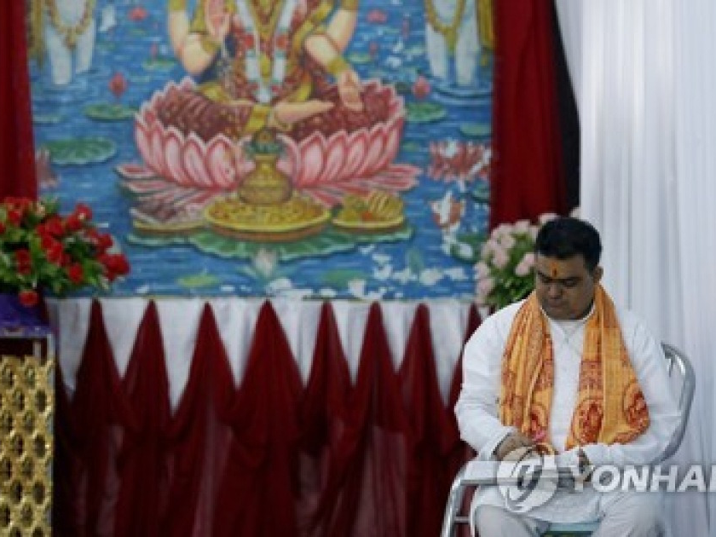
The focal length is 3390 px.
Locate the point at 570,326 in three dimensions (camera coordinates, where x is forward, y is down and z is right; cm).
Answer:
(987, 17, 62)

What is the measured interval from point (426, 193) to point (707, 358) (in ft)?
12.3

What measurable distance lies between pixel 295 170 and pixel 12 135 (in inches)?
46.7

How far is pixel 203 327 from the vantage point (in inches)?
545

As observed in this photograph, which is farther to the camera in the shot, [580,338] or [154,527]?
[154,527]

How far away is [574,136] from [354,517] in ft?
6.29

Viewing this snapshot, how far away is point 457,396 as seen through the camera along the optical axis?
45.7ft

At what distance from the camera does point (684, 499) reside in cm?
1089

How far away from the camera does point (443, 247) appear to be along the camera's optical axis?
1413 centimetres

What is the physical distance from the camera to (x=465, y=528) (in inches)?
550

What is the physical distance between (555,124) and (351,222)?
942 millimetres

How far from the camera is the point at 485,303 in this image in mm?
13695

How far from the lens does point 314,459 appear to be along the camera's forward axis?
14.0 m

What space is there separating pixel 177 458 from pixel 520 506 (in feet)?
15.2

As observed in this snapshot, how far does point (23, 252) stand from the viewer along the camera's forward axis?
12.7 metres

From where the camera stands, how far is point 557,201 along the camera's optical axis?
1413 centimetres

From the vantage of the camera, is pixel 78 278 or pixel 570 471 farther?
pixel 78 278

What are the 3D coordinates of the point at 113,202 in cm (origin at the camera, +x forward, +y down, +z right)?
(1407, -27, -101)

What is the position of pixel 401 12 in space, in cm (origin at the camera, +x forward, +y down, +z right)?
(1426, -108, 18)

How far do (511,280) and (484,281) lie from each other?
0.34 metres

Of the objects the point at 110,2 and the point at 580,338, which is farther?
the point at 110,2
